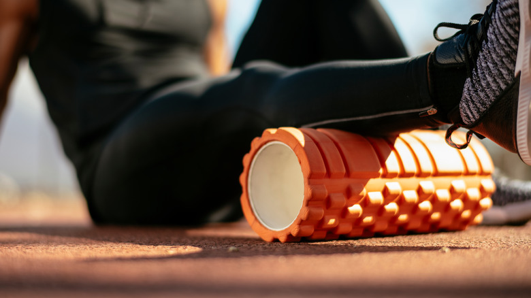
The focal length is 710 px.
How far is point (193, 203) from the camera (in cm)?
115.1
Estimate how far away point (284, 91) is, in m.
0.917
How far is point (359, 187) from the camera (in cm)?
83.0
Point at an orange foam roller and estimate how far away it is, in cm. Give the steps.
Location: (362, 184)
Edges: (242, 184), (493, 182)
Size in the image = √((493 − 242)² + (184 − 182)²) = 251 px
Actual size ≈ 31.2 cm
Depth = focal length × actual size / size in the image = 710 × 31.2 / 251 = 88.3 cm
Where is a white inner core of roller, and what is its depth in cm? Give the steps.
Location: (276, 186)
Edges: (274, 141), (277, 230)
Size in the image = √((277 − 274)² + (230 − 141)²) = 89 px
Actual size ≈ 11.6 cm
Depth = focal length × actual size / size in the image = 710 × 11.6 / 89 = 92.5 cm
